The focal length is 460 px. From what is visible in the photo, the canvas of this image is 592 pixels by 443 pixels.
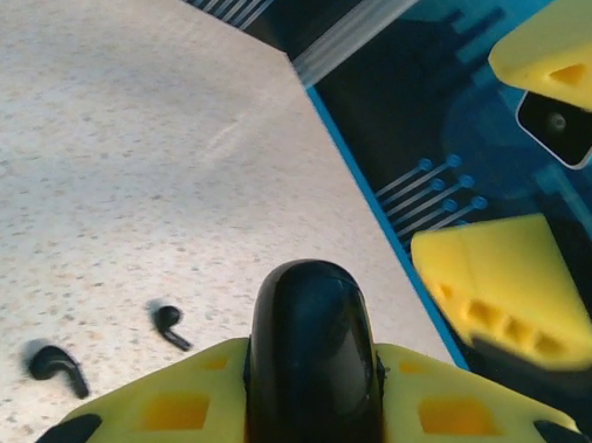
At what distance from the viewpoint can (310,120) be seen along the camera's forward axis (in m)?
0.674

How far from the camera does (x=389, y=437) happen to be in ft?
0.202

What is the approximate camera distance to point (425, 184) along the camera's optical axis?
0.701 metres

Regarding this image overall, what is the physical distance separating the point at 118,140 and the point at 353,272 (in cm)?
29.8

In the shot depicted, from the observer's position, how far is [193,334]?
0.304 metres

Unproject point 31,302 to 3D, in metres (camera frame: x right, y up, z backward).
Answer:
(-0.134, -0.041, -0.234)

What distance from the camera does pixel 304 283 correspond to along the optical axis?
0.247ft

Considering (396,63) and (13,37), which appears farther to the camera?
(396,63)

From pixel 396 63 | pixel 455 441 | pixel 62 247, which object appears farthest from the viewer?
pixel 396 63

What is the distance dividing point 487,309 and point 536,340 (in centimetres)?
1.9

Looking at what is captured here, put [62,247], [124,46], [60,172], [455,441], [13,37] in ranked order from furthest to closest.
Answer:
[124,46] → [13,37] → [60,172] → [62,247] → [455,441]

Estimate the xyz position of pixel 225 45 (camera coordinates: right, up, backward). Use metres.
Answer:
(-0.091, 0.228, -0.578)

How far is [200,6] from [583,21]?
0.567 metres

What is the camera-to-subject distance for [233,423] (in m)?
0.064

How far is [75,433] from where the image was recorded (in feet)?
0.205

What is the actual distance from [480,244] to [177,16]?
1.572 ft

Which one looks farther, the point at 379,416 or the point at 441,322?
the point at 441,322

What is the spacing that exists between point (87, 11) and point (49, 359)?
1.023 feet

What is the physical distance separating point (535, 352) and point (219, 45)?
0.524 m

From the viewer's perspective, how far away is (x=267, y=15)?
64.4cm

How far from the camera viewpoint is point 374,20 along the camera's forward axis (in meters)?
0.714

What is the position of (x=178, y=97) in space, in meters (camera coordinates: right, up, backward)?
(-0.113, 0.119, -0.434)

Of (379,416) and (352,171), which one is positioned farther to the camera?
(352,171)
